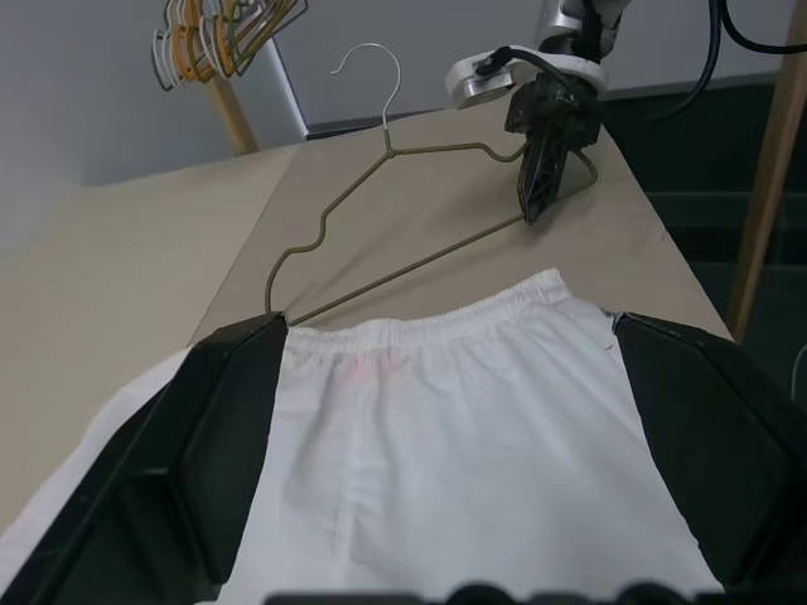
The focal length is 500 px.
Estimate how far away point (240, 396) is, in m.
0.08
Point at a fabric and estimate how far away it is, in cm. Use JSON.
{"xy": [458, 448], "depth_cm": 25.6}
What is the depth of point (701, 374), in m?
0.08
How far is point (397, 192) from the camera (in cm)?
51.7
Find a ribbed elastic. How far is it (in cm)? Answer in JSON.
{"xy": [545, 289], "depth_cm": 31.2}
